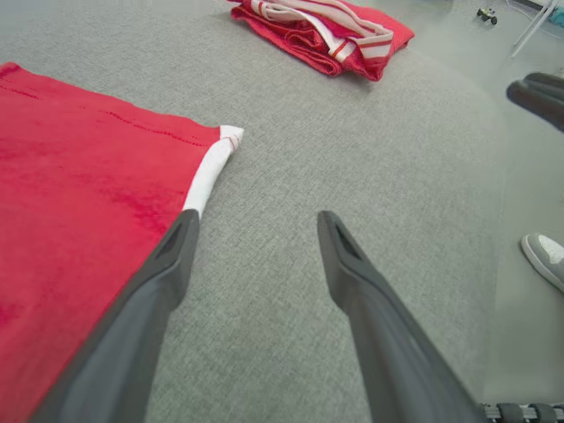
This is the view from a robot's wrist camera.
[INFO] point (481, 164) or point (189, 85) in front: Point (189, 85)
[INFO] point (305, 93) → point (478, 254) length: 6.8 in
[INFO] point (200, 355) depth (from camera): 4.4 in
[INFO] est. distance point (350, 406) to point (189, 85): 8.5 in
[INFO] deeper object, point (121, 154) vs point (305, 93): Point (305, 93)
[INFO] distance to point (478, 254) minus distance to point (350, 406): 3.4 in
